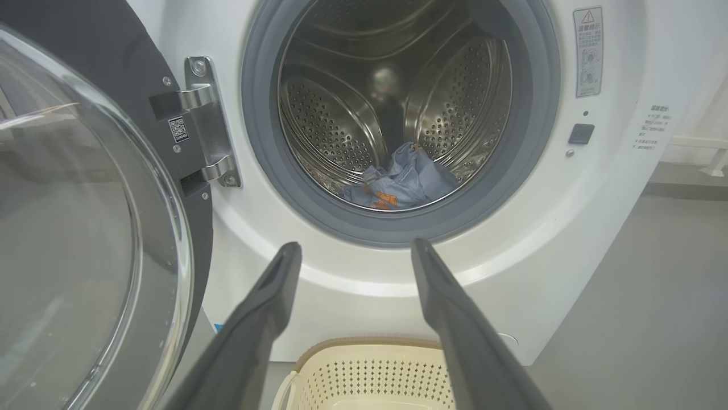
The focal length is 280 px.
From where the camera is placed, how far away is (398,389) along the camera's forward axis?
496 mm

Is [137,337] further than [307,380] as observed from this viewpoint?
No

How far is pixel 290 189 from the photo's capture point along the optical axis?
356mm

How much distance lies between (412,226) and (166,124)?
0.30 meters

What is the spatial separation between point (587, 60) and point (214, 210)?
17.53 inches

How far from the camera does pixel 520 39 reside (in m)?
0.26

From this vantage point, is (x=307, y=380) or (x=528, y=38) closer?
(x=528, y=38)

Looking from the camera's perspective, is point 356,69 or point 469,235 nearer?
point 469,235

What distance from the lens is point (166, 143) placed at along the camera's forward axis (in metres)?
0.24

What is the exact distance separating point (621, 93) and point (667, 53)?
0.05 meters

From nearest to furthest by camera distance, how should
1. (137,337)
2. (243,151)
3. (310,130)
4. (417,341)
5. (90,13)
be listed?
(90,13), (137,337), (243,151), (417,341), (310,130)

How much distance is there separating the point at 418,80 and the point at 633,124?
39.8 cm

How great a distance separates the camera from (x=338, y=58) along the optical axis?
1.900 ft

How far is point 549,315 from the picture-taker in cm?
44.2

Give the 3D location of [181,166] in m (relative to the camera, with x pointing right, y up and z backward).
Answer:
(-0.170, 0.029, -0.263)

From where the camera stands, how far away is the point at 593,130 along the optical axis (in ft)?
0.98

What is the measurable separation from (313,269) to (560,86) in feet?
1.25

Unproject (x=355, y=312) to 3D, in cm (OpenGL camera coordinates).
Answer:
(-1.0, -18.6, -45.2)

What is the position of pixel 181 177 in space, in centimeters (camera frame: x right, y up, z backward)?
(-17.1, 1.8, -26.4)

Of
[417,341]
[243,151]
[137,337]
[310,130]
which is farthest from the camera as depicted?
[310,130]

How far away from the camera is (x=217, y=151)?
0.32 m

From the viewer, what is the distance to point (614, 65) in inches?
10.33

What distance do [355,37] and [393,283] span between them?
1.537ft
